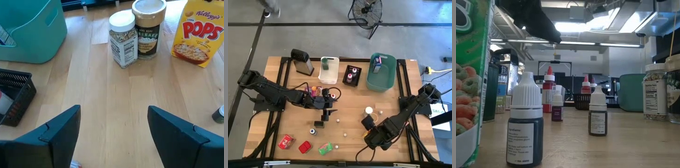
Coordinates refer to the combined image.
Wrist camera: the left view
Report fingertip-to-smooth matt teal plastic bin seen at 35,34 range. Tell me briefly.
Approximately 286 mm.
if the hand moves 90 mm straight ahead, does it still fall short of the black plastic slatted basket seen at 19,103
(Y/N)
Y
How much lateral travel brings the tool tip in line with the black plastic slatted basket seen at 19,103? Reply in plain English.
165 mm left to line up with the black plastic slatted basket seen at 19,103.
